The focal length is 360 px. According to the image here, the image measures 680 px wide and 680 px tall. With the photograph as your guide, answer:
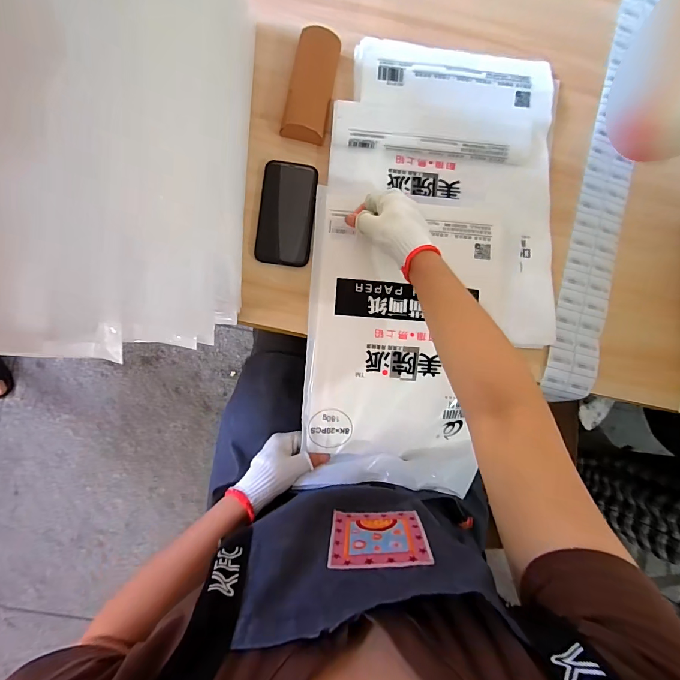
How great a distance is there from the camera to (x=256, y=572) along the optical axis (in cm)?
26.2

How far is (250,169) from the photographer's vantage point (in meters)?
0.508

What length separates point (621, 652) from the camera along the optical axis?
7.39 inches

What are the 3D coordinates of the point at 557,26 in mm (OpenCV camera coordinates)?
(345, -497, 565)

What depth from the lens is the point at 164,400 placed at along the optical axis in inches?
48.75

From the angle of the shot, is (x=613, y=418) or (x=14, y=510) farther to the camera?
(x=613, y=418)

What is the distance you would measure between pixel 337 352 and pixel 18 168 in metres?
0.365

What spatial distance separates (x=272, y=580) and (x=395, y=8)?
78.3 cm

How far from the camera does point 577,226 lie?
1.875ft

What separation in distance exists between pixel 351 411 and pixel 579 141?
0.559 m

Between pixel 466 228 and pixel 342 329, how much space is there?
0.238 meters

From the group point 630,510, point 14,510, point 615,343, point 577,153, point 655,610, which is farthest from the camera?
point 14,510

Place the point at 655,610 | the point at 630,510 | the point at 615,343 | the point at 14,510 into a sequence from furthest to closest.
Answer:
1. the point at 14,510
2. the point at 630,510
3. the point at 615,343
4. the point at 655,610

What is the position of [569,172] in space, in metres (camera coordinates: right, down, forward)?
(0.368, -0.268, 0.571)

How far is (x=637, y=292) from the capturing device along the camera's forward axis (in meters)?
0.648

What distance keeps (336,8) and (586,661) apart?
0.800m

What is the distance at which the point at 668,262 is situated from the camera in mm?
591

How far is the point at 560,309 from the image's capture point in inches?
21.68

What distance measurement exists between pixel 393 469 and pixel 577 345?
1.118 feet

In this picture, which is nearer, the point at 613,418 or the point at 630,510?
the point at 630,510

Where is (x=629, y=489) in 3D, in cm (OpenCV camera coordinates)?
(79.7, 41.0, 98.0)

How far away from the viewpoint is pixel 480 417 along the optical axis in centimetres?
35.3

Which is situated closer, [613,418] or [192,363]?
[192,363]
